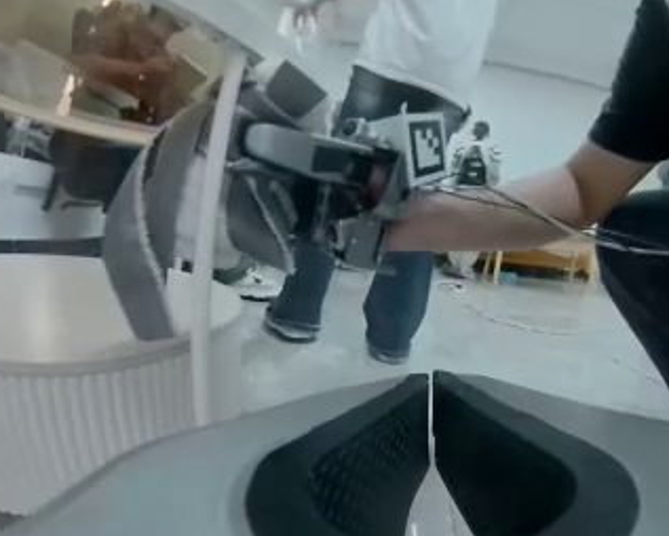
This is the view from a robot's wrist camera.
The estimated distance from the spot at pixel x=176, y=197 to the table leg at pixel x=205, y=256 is 5 centimetres.
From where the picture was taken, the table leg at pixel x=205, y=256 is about 20 centimetres away.
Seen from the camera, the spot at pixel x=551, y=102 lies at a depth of 315 centimetres.
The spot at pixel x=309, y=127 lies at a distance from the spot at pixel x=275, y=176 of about 5 centimetres.
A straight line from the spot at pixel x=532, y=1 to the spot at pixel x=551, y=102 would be 138 centimetres long.
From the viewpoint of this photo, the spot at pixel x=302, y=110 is 23 centimetres away.
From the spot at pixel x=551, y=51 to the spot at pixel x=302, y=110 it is 493 centimetres.
